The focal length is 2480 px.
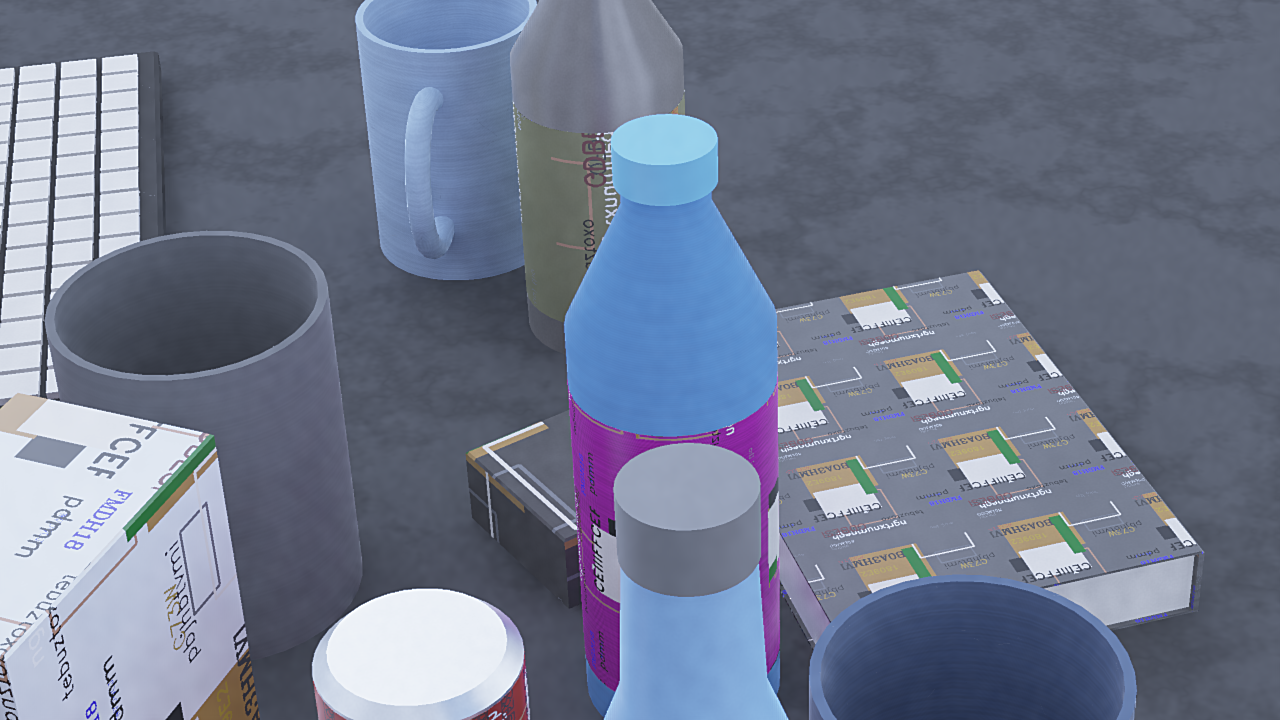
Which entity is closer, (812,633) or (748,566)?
(748,566)

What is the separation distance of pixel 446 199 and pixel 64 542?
15.94 inches

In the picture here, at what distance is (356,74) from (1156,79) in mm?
375

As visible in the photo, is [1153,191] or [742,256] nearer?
[742,256]

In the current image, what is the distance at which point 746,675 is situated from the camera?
1.706ft

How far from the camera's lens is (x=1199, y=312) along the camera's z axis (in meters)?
0.977

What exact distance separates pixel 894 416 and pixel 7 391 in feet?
1.090

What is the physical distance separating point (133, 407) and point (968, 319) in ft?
1.074

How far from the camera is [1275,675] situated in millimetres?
797

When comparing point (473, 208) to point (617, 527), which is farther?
point (473, 208)

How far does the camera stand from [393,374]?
0.962m

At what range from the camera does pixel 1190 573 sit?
32.17 inches

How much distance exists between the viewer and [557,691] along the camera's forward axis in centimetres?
80.3

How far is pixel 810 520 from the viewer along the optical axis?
0.832 meters

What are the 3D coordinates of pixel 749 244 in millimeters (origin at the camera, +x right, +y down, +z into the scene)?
(46, -48, 1033)

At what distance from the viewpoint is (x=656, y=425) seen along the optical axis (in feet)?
2.338

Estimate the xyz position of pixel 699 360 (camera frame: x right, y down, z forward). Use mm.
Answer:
(17, 0, 704)
